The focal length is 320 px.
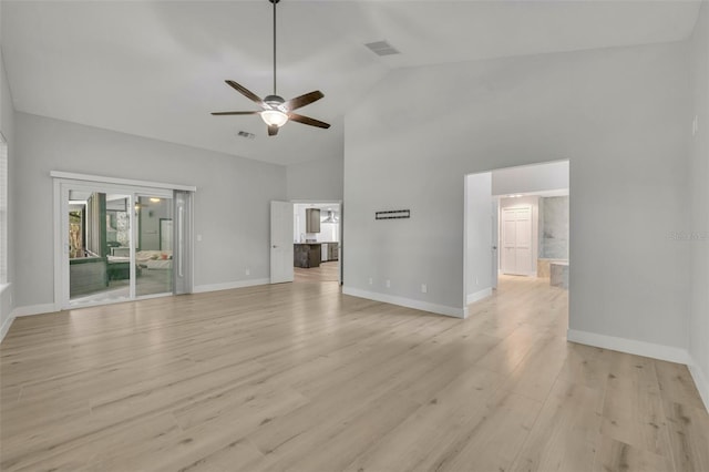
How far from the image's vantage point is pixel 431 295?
17.0ft

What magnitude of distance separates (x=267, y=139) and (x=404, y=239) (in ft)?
13.0

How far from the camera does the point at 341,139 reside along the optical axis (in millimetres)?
7500

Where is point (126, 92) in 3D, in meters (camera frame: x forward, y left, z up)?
(4.90, 3.52, 2.22)

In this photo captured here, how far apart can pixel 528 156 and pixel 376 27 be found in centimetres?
258

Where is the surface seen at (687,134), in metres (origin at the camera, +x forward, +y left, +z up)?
(3.12, -3.29, 1.00)

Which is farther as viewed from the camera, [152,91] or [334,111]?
[334,111]

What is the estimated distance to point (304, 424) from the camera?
7.00 ft

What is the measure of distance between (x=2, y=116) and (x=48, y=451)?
13.4 feet

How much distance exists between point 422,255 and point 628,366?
284 centimetres

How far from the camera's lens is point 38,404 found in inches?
94.5

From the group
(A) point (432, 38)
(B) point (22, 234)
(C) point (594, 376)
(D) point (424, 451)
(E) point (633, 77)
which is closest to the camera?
(D) point (424, 451)

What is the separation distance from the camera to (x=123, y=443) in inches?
76.7

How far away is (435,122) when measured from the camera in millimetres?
5051

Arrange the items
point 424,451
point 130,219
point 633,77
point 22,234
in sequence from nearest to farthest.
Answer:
point 424,451
point 633,77
point 22,234
point 130,219

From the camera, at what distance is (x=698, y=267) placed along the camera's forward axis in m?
2.79

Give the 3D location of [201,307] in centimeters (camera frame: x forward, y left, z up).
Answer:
(559, 271, -126)

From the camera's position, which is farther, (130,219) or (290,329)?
(130,219)

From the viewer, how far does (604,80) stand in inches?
139

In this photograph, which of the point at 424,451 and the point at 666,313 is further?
the point at 666,313

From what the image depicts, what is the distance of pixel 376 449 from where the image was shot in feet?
6.22

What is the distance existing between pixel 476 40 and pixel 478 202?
304 centimetres

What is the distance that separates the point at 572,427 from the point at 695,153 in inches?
108
